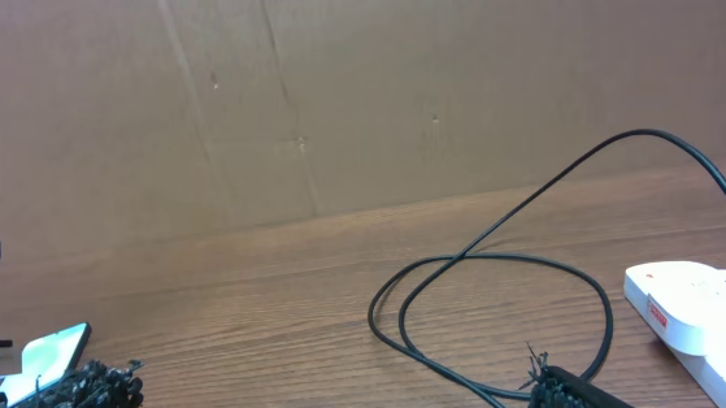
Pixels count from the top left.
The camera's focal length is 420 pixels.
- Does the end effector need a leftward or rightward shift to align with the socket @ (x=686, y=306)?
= right
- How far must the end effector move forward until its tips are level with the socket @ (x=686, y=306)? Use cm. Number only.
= 15.1
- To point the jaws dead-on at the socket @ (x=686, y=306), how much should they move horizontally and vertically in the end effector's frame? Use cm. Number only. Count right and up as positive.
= (22.3, -8.1)
